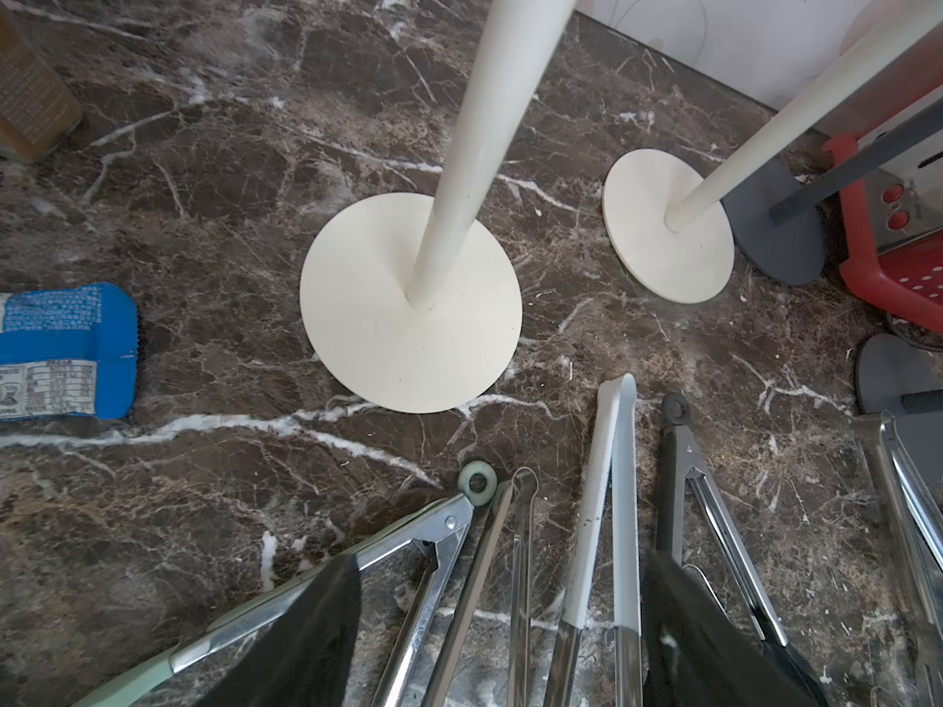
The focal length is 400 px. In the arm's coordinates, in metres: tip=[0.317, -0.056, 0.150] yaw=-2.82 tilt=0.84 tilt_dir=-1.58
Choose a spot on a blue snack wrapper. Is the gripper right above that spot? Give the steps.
Blue snack wrapper: pixel (39, 354)
Where the gripper would land: (418, 529)
Gap right in the picture ≈ -0.172 m
Gap up in the picture ≈ 0.072 m
Picture right, in the arm's axes = (cos(yaw), sin(yaw)) = (cos(-2.82), sin(-2.82)) = (-0.949, -0.316)
Picture up, in the arm's axes = (-sin(yaw), cos(yaw)) = (0.316, -0.949)
Move = gap right · picture right + gap up · picture up = -0.172 · (-0.949, -0.316) + 0.072 · (0.316, -0.949) = (0.186, -0.014) m
Target = tip + move = (0.317, -0.056) + (0.186, -0.014) = (0.503, -0.070) m
Length of the move = √(0.186² + (-0.014)²) = 0.187 m
Lined up (within 0.02 m)? 0.187 ≥ 0.02, so no
